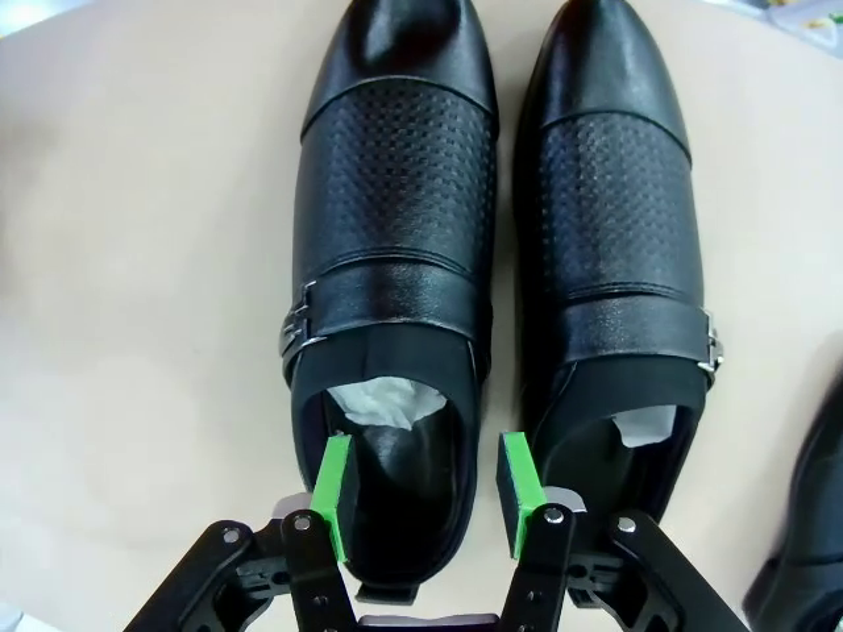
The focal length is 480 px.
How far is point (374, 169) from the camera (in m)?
0.164
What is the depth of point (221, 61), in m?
0.204
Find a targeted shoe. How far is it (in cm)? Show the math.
Pixel: (394, 198)
Edges: (293, 297), (490, 304)
Span in pixels = sqrt((490 - 293)^2 + (304 - 297)^2) = 197 px
Physical span ≈ 7.2 cm
Depth = focal length * physical span / span in pixels = 480 * 7.2 / 197 = 17.5 cm
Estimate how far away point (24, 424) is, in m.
0.274
